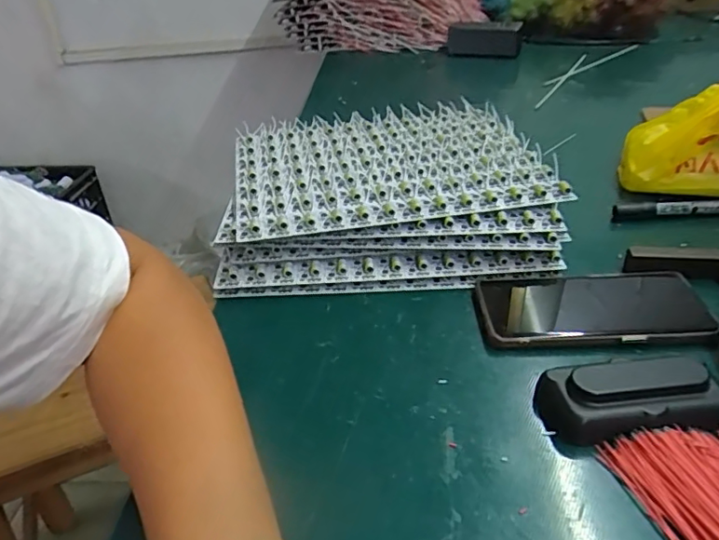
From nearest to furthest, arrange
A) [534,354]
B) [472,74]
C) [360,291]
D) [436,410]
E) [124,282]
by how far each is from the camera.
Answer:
[124,282], [436,410], [534,354], [360,291], [472,74]

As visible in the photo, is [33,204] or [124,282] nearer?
[33,204]

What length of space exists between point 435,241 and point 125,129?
1.301 meters

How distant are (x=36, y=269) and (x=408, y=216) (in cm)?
28.3

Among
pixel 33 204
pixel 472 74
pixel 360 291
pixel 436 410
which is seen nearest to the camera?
pixel 33 204

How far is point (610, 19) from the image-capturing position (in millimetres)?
933

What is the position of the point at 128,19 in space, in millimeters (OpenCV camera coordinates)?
(-549, -595, 1322)

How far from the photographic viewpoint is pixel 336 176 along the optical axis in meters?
0.531

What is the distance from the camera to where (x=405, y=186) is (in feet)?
1.654

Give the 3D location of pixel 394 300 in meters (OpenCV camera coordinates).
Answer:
(0.028, 0.025, 0.455)

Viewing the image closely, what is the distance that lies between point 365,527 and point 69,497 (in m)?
1.024

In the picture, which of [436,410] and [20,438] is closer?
[436,410]

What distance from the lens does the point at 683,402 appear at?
327 millimetres

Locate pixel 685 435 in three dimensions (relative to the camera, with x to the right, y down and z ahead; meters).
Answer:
(0.186, 0.094, 0.317)

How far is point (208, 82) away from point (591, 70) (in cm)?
88.5

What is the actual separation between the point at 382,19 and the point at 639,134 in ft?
1.980

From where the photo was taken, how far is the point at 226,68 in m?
1.310

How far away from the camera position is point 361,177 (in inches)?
20.67

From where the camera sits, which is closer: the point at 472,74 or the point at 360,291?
the point at 360,291

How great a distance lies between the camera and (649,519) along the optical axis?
290 mm

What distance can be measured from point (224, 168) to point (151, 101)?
246 mm

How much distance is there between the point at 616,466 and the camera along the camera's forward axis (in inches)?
12.42

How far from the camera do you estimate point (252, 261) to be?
47.3 cm
